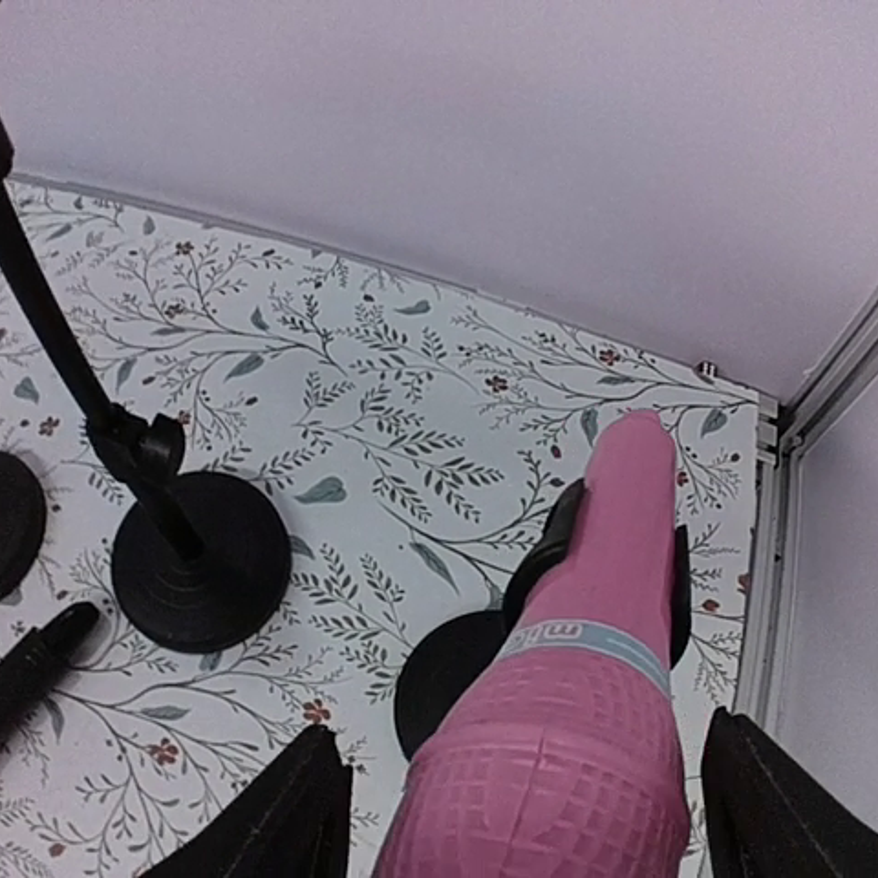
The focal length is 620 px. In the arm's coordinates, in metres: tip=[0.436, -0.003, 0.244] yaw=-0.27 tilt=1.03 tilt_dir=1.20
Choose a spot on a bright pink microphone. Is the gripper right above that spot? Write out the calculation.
Bright pink microphone: at (591, 642)
Going straight down, the gripper lands at: (524, 753)
Error right in the image ≈ 0.011 m
Error up in the image ≈ 0.017 m
Image right, in the arm's axes = (cos(yaw), sin(yaw)) = (cos(-0.27), sin(-0.27)) = (0.964, -0.267)
Image up, in the arm's axes = (-sin(yaw), cos(yaw)) = (0.267, 0.964)
Move = error right × image right + error up × image up = 0.011 × (0.964, -0.267) + 0.017 × (0.267, 0.964) = (0.015, 0.013) m
Goal = tip + move = (0.436, -0.003) + (0.015, 0.013) = (0.451, 0.010) m
Distance to move = √(0.015² + 0.013²) = 0.01985 m
Lined up (within 0.02 m)? 0.01985 < 0.02, so yes
